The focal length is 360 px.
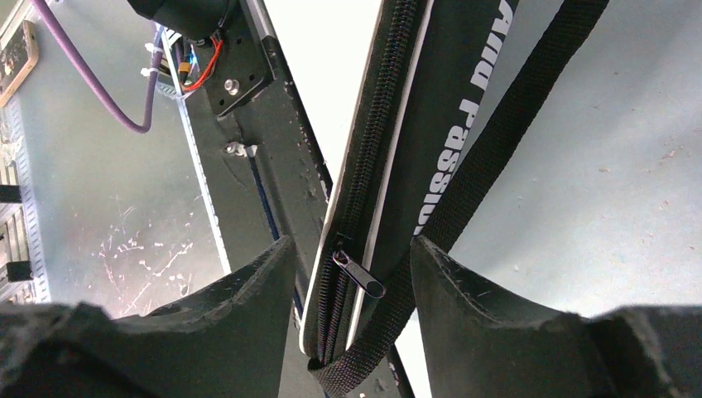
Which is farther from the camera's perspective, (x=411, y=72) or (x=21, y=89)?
(x=21, y=89)

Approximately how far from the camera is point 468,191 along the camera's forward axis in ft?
0.585

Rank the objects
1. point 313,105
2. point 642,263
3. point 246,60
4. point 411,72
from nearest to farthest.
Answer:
point 411,72 < point 642,263 < point 313,105 < point 246,60

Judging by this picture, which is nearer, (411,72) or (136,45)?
(411,72)

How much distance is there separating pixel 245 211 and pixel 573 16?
268 millimetres

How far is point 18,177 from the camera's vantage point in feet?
1.806

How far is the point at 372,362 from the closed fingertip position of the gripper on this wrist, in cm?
6.6

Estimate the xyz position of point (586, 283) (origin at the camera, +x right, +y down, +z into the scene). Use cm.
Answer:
(12.8, 4.6, 19.4)

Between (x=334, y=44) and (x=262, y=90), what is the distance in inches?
3.03

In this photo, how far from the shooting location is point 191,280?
34.6cm

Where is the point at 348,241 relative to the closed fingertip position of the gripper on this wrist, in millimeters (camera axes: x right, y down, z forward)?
(-2, 0, 1)

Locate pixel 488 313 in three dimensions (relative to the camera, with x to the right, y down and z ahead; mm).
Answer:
(26, 22, 69)

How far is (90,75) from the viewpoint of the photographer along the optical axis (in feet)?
0.810

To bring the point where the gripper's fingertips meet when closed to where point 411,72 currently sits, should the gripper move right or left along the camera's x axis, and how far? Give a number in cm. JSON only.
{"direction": "right", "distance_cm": 2.2}

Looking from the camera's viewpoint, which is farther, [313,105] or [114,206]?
[114,206]

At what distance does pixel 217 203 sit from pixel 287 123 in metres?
0.105

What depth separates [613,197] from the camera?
190 millimetres

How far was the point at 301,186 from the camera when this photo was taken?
11.35 inches

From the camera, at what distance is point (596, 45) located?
19.6 centimetres

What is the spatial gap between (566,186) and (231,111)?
27.6 cm

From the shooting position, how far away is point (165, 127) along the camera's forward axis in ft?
1.243

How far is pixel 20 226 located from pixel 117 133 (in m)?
0.285

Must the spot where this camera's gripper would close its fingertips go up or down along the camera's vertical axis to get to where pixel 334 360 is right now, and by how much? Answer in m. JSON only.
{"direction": "down", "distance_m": 0.061}

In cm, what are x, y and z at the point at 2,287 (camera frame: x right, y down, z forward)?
(-50.3, 12.5, 50.6)

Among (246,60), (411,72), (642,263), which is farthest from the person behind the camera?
(246,60)

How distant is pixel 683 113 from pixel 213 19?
342mm

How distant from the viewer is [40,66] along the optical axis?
0.533 metres
